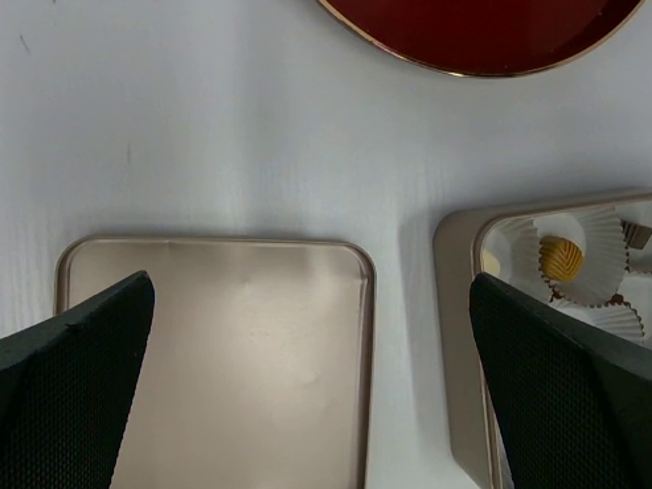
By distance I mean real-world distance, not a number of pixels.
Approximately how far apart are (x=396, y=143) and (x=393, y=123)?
0.50 inches

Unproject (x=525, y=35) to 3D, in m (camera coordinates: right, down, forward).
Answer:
(0.132, -0.139, 0.337)

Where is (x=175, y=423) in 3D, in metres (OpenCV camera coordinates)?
(-0.091, 0.108, 0.314)

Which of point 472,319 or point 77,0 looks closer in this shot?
point 472,319

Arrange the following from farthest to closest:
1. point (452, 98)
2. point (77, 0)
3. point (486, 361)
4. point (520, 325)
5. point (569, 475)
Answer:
point (452, 98) > point (77, 0) > point (486, 361) > point (520, 325) > point (569, 475)

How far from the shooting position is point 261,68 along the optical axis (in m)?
0.307

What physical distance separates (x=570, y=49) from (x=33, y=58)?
0.326 m

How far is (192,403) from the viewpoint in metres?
0.316

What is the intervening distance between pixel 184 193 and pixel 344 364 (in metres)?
0.146

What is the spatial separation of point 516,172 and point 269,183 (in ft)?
0.549

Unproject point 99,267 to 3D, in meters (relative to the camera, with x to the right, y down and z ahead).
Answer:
(-0.130, 0.013, 0.297)

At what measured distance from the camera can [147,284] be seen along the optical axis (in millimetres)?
147

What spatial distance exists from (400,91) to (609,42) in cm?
16.0

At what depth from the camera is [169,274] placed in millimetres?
306

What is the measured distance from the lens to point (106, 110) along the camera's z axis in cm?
29.1

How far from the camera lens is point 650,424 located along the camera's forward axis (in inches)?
2.84

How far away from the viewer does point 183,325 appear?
310mm

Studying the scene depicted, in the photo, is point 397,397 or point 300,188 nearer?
point 300,188

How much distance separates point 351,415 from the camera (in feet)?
1.109

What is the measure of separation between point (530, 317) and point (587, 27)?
0.312 m

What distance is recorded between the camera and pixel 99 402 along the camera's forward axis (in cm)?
11.3

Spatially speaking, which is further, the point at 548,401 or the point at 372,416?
the point at 372,416

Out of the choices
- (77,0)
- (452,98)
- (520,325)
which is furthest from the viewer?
(452,98)
